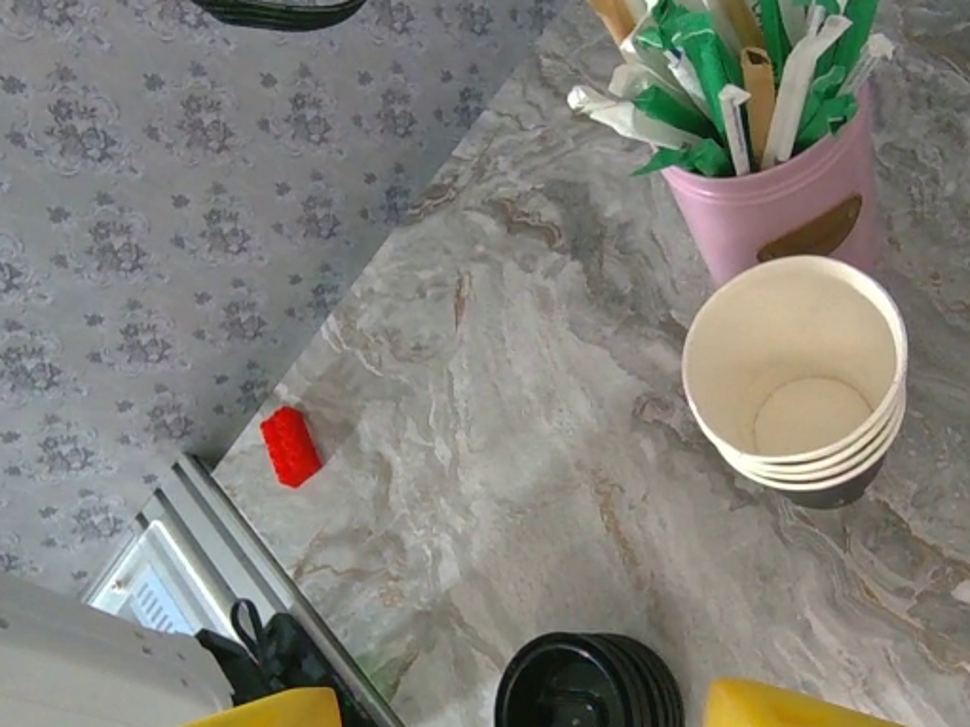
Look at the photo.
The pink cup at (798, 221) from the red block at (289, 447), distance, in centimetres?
roughly 42.3 centimetres
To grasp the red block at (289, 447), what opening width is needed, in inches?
roughly 1.5 inches
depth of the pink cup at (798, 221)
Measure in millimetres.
roughly 371 millimetres
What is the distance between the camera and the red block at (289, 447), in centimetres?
roughly 61.1 centimetres
